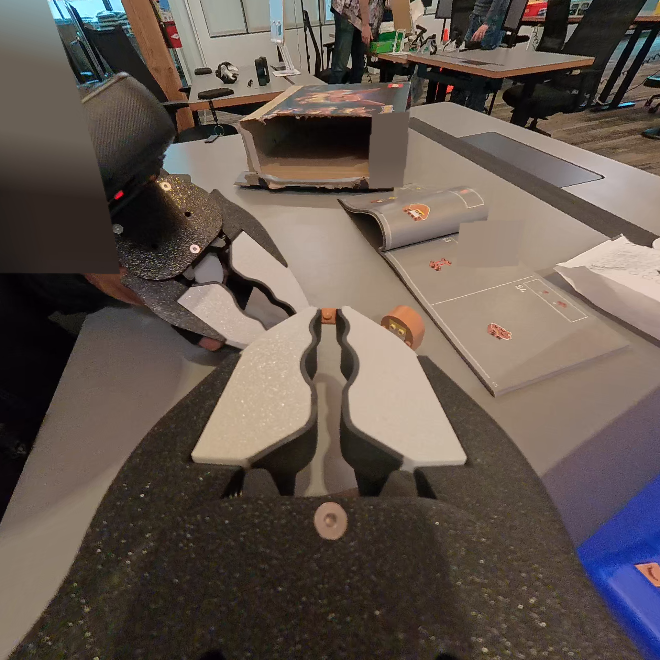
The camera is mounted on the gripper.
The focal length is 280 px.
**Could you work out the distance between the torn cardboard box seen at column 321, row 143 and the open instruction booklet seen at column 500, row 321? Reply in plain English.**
roughly 21.2 inches

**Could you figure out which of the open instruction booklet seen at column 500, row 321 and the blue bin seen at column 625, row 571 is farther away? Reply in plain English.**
Probably the open instruction booklet.

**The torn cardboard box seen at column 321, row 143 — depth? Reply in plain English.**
22.8 inches from the camera.

